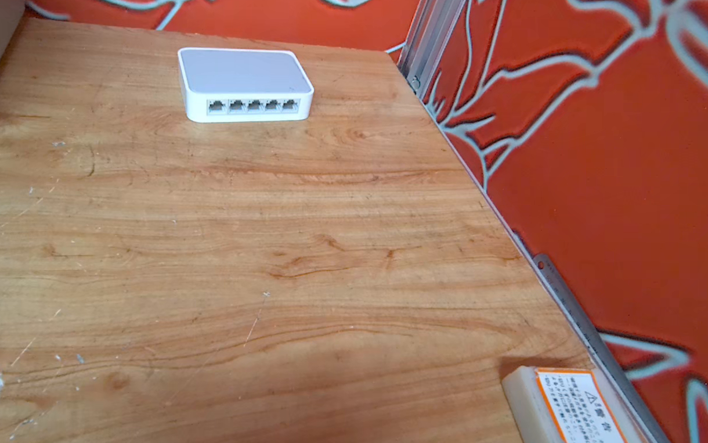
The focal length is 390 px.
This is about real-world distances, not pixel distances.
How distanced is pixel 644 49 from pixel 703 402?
21.5 cm

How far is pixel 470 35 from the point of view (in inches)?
17.56

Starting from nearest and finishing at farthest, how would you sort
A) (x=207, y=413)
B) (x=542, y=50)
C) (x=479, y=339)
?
(x=207, y=413), (x=479, y=339), (x=542, y=50)

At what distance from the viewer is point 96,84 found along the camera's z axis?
0.293 metres

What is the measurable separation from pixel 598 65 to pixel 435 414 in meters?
0.277

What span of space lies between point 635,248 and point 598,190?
4.7 cm

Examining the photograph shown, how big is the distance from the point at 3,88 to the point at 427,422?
355mm

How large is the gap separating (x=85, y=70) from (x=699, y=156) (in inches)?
17.24

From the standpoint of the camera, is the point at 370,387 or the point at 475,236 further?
the point at 475,236

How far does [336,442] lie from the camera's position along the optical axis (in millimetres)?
172

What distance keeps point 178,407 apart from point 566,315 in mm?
244

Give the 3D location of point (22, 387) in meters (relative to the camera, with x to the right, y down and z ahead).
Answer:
(-0.142, 0.066, 0.144)

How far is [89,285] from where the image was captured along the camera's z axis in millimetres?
183

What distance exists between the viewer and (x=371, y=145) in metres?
0.344

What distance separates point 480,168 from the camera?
1.429 ft

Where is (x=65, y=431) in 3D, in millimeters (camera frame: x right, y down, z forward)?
(-118, 80, 139)

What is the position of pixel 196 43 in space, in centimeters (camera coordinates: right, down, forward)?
(-15.6, -16.3, 37.5)

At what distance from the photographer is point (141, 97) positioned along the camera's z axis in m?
0.297

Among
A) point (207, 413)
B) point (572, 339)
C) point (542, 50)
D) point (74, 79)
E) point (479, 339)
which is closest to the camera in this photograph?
point (207, 413)

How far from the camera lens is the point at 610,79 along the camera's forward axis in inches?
12.68

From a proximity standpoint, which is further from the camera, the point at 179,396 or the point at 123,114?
the point at 123,114

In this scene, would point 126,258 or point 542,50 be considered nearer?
point 126,258

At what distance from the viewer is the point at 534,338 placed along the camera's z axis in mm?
252
